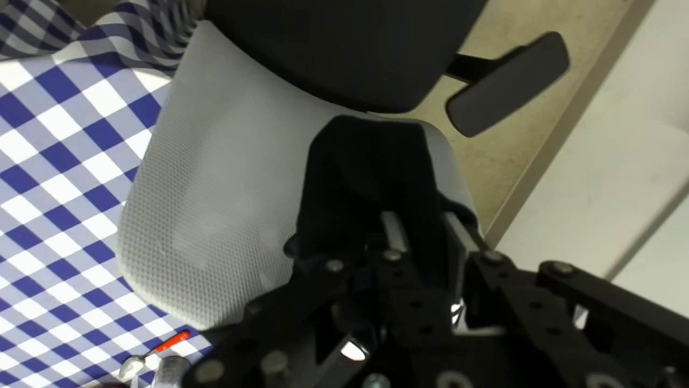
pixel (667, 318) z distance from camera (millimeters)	100
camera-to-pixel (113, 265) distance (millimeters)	720
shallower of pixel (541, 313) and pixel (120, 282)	pixel (541, 313)
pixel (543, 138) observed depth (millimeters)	1922
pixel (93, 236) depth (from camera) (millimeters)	677
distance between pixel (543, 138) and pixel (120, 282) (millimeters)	1870
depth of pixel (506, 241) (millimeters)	2103
